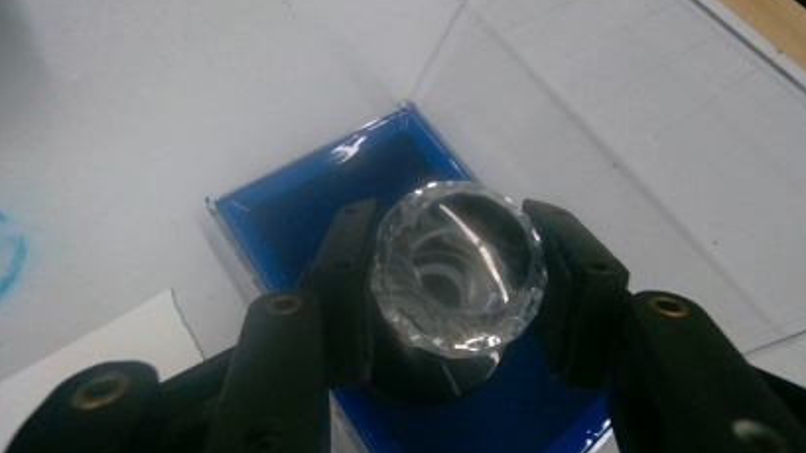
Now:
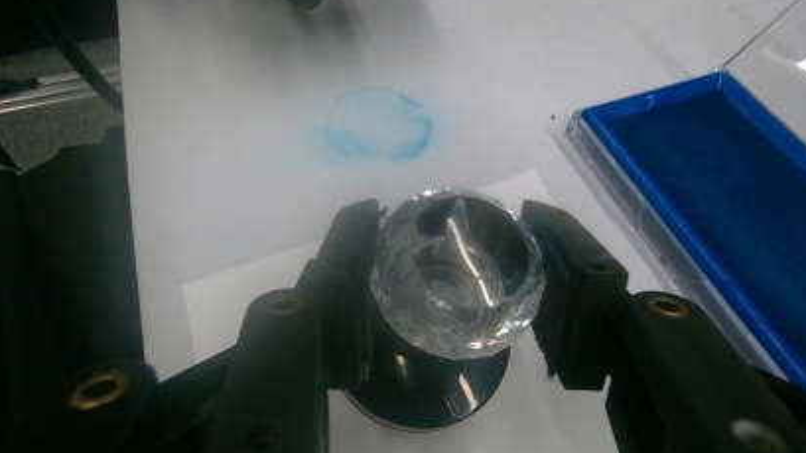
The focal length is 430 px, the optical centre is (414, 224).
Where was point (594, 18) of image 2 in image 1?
[284, 38]
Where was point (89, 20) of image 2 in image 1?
out of view
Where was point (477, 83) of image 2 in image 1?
[106, 167]
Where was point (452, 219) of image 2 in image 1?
moved
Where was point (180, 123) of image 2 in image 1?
out of view
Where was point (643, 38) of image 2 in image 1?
[343, 58]
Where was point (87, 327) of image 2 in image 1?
out of view
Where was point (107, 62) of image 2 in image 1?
out of view
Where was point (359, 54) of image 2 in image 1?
out of view
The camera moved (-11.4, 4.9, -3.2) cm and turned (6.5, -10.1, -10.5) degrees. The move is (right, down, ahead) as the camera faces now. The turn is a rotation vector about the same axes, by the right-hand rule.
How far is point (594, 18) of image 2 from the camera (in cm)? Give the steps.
Same point in image 1: (284, 38)
Lens distortion: small
Without the rotation = (284, 38) rotated by (-6.5, 10.1, 10.5) degrees = (395, 86)
Shift in x = 395 − 594 = -199 px
Pixels from centre = 395 − 414 = -19 px
Depth = (focal length × move right − pixels from centre × move ahead) ÷ shift = (430 × (-11.4) − (-19) × (-3.2)) ÷ (-199) = (-4902 − 60.8) ÷ (-199) = -4962.8 ÷ (-199) = 24.9 cm
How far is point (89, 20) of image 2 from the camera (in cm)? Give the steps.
Same point in image 1: out of view, so can't triangulate
Estimated depth ≈ 109.5 cm
